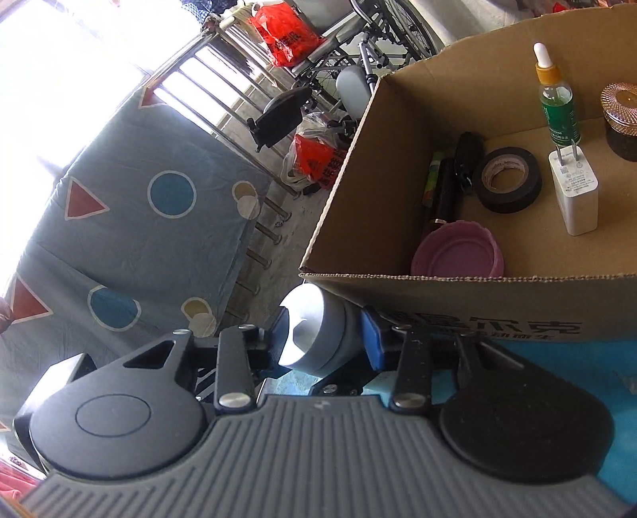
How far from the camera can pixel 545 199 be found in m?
0.199

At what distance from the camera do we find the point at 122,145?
1.027 meters

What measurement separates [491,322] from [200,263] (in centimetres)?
125.8

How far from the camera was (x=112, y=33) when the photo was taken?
1.102 m

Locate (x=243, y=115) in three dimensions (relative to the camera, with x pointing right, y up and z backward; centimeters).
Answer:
(-44.9, 72.2, -155.0)

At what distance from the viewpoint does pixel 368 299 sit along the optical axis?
0.171 metres

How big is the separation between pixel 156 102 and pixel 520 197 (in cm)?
147.4

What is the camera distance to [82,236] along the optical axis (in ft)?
2.914

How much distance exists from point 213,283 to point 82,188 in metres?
0.726

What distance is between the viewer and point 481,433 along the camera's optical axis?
4.2 cm

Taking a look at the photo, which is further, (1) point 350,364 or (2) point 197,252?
(2) point 197,252

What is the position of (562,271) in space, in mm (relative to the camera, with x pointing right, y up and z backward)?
(175, -21, -165)

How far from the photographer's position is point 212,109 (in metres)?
1.416

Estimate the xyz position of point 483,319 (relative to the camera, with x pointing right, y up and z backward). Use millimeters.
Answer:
(90, -43, -146)

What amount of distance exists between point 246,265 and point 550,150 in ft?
4.517

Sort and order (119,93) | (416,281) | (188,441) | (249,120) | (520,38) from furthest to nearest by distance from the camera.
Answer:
(119,93), (249,120), (520,38), (416,281), (188,441)

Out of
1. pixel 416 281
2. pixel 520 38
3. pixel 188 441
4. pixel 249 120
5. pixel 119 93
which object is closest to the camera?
pixel 188 441

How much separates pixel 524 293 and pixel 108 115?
1.558 meters

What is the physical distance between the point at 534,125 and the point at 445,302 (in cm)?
23.4

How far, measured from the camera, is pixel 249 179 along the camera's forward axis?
1.458 meters

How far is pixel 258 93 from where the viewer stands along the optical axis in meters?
1.635

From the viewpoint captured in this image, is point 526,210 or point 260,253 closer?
point 526,210

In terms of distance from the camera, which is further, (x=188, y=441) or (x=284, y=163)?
(x=284, y=163)
